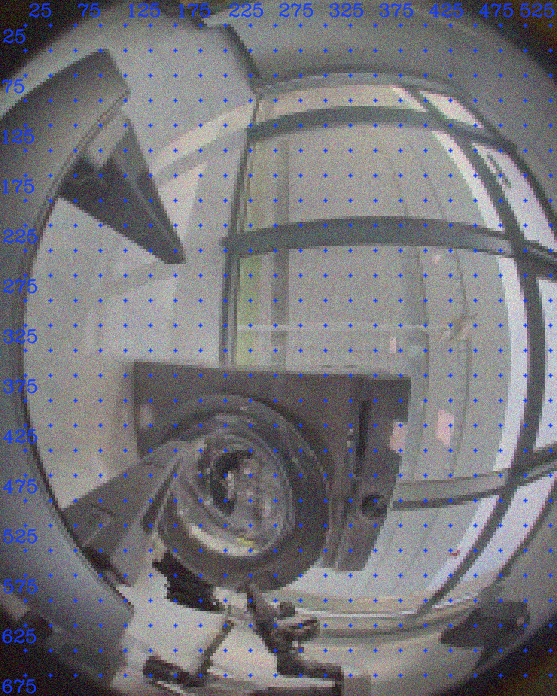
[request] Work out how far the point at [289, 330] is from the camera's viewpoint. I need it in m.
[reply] 1.080 m
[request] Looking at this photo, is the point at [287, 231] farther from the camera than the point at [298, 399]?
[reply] yes
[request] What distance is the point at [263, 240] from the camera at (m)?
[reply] 1.036 m
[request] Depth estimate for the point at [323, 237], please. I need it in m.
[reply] 0.969 m
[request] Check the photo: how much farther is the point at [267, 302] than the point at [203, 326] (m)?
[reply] 0.172 m
